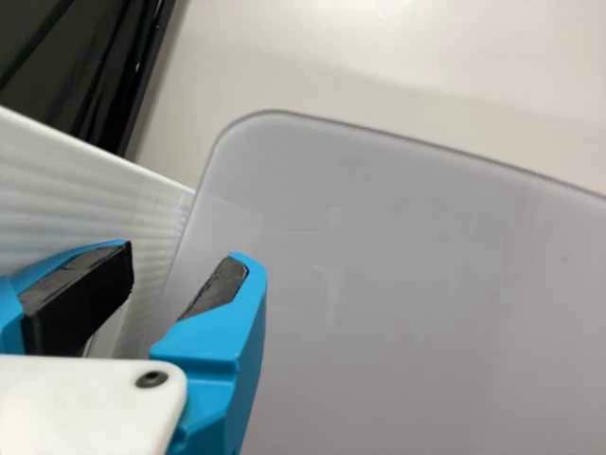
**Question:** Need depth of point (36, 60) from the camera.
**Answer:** 31.6 in

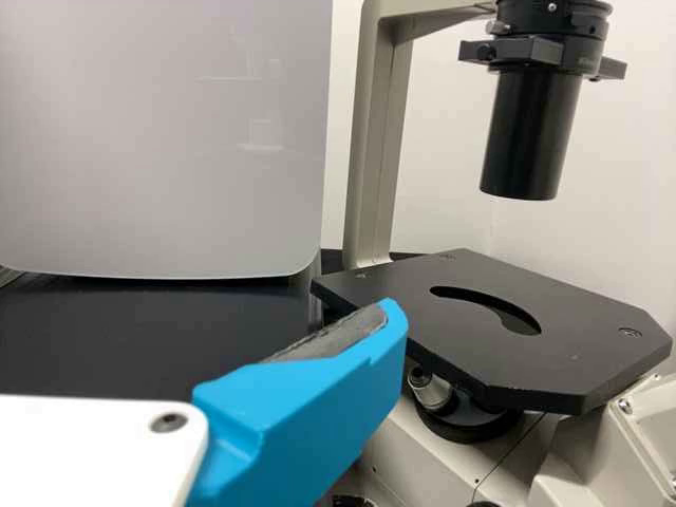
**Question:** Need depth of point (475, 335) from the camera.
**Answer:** 9.2 in

